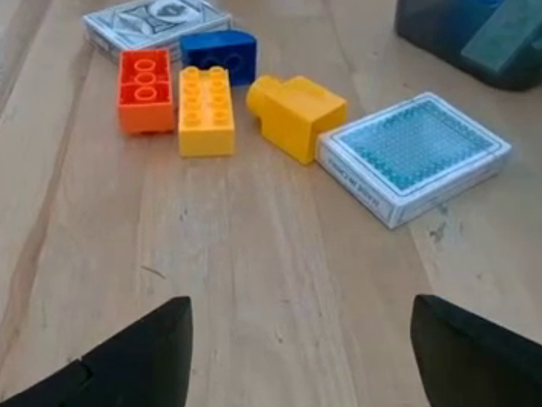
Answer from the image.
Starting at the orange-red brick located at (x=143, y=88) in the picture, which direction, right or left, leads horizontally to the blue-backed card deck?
Right.
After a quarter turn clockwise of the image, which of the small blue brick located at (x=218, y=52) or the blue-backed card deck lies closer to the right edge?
The small blue brick.
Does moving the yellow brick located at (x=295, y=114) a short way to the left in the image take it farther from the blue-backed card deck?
Yes.
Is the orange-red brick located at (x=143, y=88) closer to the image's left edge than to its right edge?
Yes.
